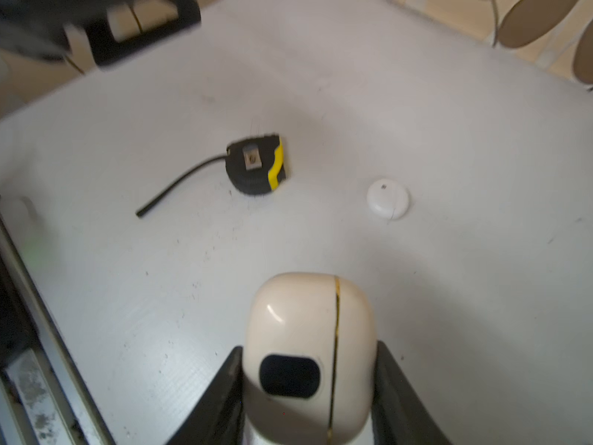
Q1. From the gripper, is the tape measure at 257,165 toward the right or left edge of the image?
A) left
B) right
A1. A)

Q2. the spot where the closed cream charging case at 307,308 is: what camera-relative move (left/right, up/down, forward/back) gets the tape measure at 257,165 there?
A) 0.058 m to the left / 0.083 m down / 0.212 m back
B) 0.058 m to the right / 0.083 m down / 0.212 m back
C) 0.058 m to the right / 0.083 m up / 0.212 m back
D) 0.058 m to the left / 0.083 m up / 0.212 m back
A2. B)

